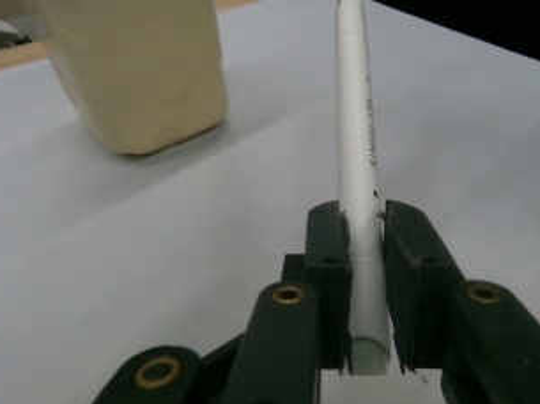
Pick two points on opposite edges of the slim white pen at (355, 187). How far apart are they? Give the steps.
True size ≈ 1.0 cm
Edge pixels: (338, 189), (375, 186)
Size in the image = √((375 − 338)² + (189 − 186)²) = 37 px
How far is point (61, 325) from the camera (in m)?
0.161
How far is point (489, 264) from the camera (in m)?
0.191
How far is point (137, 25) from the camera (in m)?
0.183
